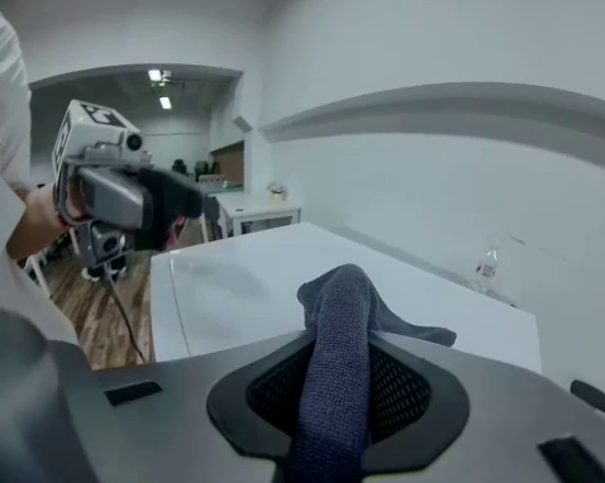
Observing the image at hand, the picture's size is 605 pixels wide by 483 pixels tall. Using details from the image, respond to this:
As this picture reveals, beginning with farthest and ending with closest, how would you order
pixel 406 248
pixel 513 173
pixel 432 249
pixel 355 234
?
1. pixel 355 234
2. pixel 406 248
3. pixel 432 249
4. pixel 513 173

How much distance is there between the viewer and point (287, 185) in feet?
5.882

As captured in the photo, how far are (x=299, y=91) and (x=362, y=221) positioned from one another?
1036 millimetres

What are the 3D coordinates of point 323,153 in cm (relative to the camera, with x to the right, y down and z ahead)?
(13.1, -62.1, 126.7)

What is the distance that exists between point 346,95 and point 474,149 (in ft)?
2.184

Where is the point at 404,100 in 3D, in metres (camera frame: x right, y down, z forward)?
(0.432, -0.647, 0.658)

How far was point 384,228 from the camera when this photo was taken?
93.7cm

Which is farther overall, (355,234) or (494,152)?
(355,234)

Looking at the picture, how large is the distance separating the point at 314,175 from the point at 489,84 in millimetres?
1193

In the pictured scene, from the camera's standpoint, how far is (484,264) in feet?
1.417

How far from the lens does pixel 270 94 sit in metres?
1.574

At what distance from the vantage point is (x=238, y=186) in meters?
2.665

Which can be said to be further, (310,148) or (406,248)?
(310,148)

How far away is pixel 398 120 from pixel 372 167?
0.901 feet

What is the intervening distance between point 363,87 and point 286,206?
3.563 feet

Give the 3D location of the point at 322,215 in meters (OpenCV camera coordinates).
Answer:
(0.142, -0.192, 1.398)

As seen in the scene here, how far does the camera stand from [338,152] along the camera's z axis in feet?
3.736

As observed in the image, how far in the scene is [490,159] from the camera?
440 mm

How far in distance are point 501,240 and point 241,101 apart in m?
2.395

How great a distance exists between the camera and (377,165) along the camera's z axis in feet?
2.946

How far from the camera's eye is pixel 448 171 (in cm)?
59.2

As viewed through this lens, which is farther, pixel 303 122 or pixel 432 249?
pixel 303 122

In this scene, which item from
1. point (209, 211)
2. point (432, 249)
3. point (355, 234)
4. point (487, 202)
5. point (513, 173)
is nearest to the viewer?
point (513, 173)
